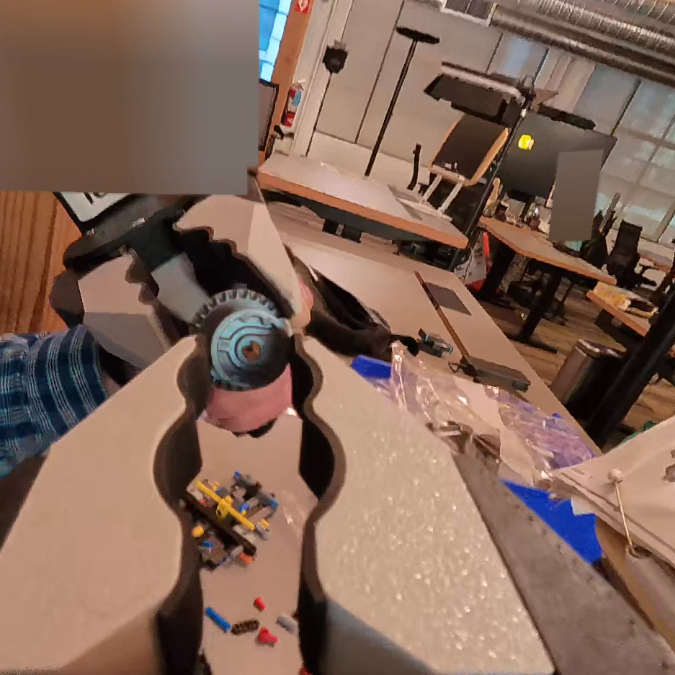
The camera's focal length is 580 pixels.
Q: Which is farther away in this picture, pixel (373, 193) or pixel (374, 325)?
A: pixel (373, 193)
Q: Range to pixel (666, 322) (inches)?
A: 46.8
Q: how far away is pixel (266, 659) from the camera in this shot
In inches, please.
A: 15.9
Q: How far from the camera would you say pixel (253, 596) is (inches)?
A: 17.8
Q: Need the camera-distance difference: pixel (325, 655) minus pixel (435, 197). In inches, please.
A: -102.9
